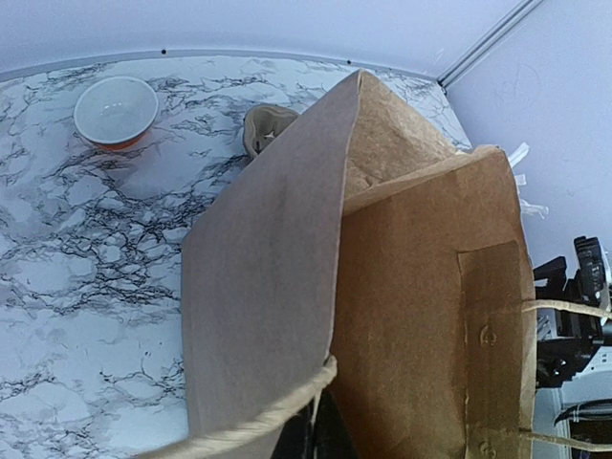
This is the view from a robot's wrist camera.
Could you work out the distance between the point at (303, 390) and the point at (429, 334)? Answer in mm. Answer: Roughly 138 mm
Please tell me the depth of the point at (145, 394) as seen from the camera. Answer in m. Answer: Roughly 0.313 m
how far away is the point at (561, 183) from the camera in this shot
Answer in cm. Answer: Roughly 60.9 cm
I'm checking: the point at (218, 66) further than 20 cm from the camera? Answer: Yes
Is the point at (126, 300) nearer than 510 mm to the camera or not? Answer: Yes
